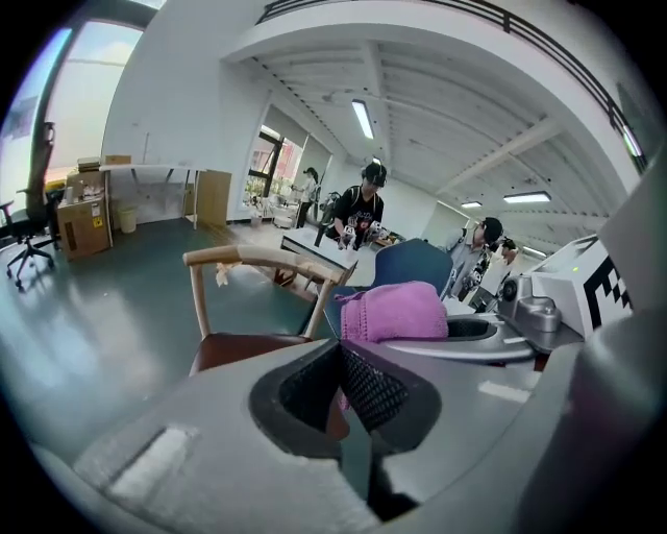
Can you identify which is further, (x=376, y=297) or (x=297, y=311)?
(x=297, y=311)

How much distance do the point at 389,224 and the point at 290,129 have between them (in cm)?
439.6

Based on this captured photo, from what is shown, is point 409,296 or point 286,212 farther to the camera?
point 286,212

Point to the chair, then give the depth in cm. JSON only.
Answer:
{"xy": [415, 265], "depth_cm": 74.1}

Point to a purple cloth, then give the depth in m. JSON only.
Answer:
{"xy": [395, 311], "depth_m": 0.119}

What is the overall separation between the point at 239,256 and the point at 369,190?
114.0cm

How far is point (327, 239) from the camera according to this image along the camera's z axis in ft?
4.67

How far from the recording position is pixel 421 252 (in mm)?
747

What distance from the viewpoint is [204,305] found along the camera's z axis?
0.33 meters

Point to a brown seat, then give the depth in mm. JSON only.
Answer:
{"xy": [246, 346], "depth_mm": 393}

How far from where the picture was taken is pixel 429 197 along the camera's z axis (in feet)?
16.69

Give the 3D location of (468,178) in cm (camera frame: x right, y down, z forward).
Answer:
(320.6, -206.2, 288.2)

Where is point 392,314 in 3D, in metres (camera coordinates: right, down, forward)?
(0.044, 0.040, 0.118)

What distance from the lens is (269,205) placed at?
353.9 cm

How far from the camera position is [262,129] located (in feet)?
8.17

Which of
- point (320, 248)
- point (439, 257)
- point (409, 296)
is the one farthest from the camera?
point (320, 248)

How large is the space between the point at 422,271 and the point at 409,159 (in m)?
4.52

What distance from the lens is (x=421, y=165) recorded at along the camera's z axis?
3.69m

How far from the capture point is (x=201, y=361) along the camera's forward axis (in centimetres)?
29.5

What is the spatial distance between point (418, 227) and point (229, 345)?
20.796 ft
